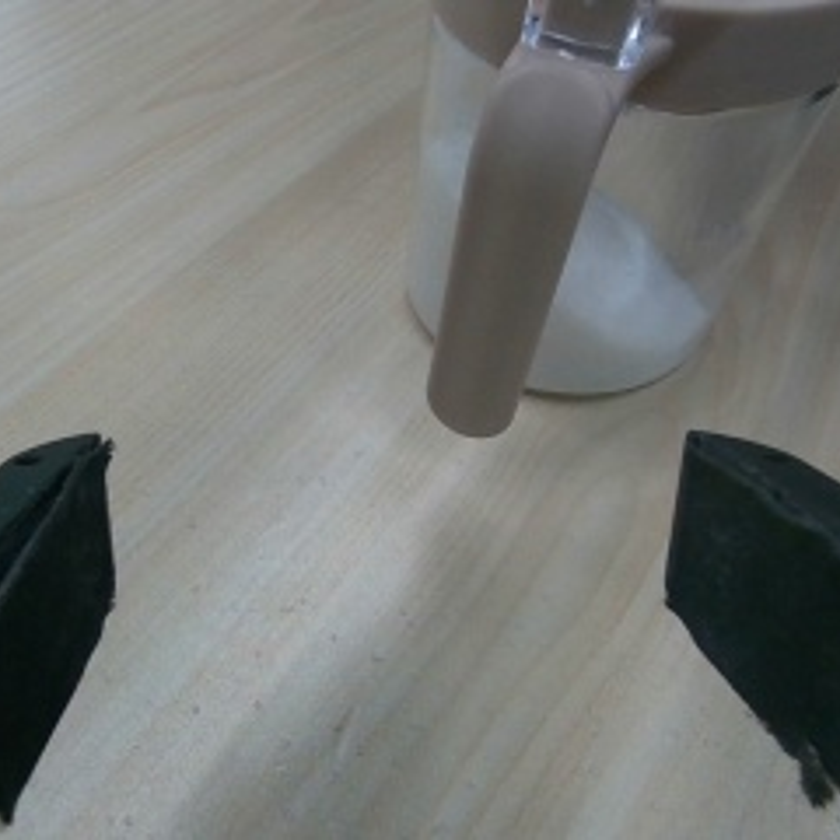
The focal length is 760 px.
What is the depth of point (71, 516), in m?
0.085
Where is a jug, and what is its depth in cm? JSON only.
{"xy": [684, 78], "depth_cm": 11.7}
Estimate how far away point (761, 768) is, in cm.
13.6
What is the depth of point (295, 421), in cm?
18.4
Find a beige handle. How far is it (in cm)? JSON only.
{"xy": [558, 99], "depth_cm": 10.6}
